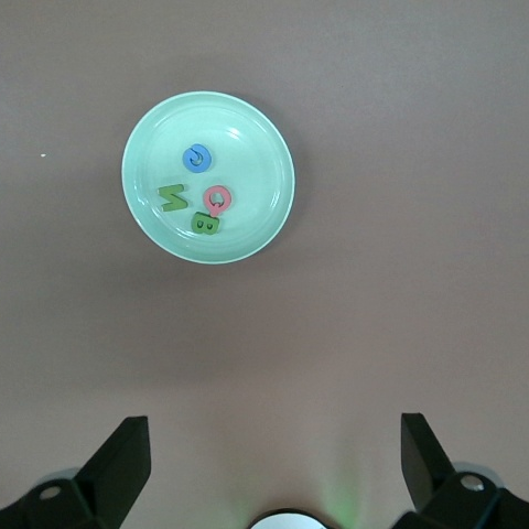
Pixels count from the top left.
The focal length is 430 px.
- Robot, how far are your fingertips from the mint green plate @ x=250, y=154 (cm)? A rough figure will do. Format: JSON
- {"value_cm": 39}
